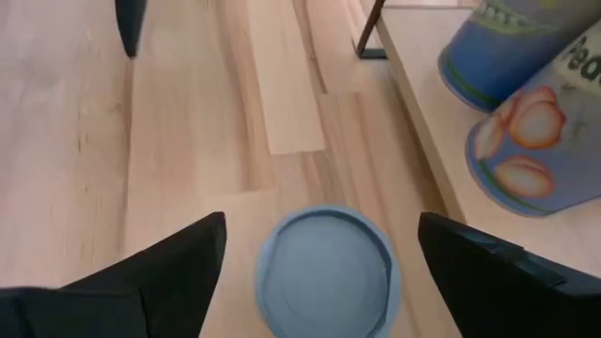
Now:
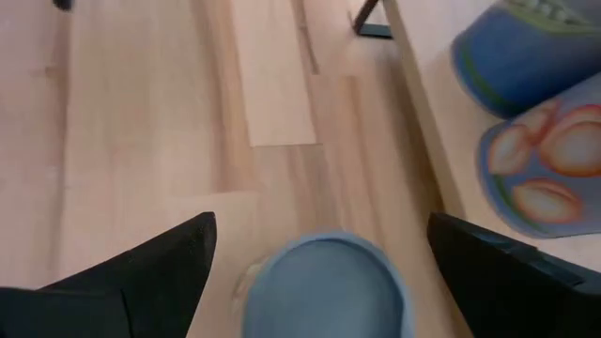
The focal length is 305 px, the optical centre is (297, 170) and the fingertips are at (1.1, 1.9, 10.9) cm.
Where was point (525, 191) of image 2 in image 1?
[505, 169]
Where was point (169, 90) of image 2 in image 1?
[205, 115]
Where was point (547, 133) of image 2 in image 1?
[514, 116]
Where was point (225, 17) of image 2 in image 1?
[248, 55]
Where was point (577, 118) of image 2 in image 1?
[533, 99]
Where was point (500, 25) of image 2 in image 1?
[472, 35]
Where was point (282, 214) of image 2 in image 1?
[297, 207]
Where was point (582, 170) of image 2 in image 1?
[543, 142]
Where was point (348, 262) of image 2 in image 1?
[345, 235]
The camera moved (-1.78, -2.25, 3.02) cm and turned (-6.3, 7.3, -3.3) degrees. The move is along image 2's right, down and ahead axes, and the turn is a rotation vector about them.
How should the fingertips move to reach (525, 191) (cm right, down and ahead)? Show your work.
Match in image 1: (505, 169)
Lens distortion: small
With the camera's turn undone = (505, 169) rotated by (6.3, -7.3, 3.3) degrees = (454, 147)
Shift in x = 454 - 525 = -71 px
Pixels from centre = 454 - 297 = 157 px
Depth = (focal length * move right - pixels from centre * move ahead) / shift = (305 * (-1.78) - 157 * 3.02) / (-71) = (-542.9 - 474.14) / (-71) = -1017.04 / (-71) = 14.3 cm
Right of the camera = (x - centre x) * depth / focal length = (525 - 297) * 14.3 / 305 = 10.7 cm
Down from the camera = (y - centre y) * depth / focal length = (191 - 170) * 14.3 / 305 = 1.0 cm
Offset = (right, down, depth) - fingertips = (10.7, 1.0, 14.3) - (1.1, 1.9, 10.9) = (9.6, -0.9, 3.4) cm
Is that point where the fingertips would close? no
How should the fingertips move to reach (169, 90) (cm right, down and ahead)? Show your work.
Match in image 1: (205, 115)
Lens distortion: small
With the camera's turn undone = (205, 115) rotated by (6.3, -7.3, 3.3) degrees = (162, 69)
Shift in y = 69 - 90 = -21 px
Pixels from centre = 69 - 170 = -101 px
Depth = (focal length * move down - pixels from centre * move ahead) / shift = (305 * (-2.25) - (-101) * 3.02) / (-21) = (-686.25 - (-305.02)) / (-21) = -381.23 / (-21) = 18.2 cm
Right of the camera = (x - centre x) * depth / focal length = (169 - 297) * 18.2 / 305 = -7.6 cm
Down from the camera = (y - centre y) * depth / focal length = (90 - 170) * 18.2 / 305 = -4.8 cm
Offset = (right, down, depth) - fingertips = (-7.6, -4.8, 18.2) - (1.1, 1.9, 10.9) = (-8.7, -6.7, 7.3) cm
Is that point where the fingertips would close? no
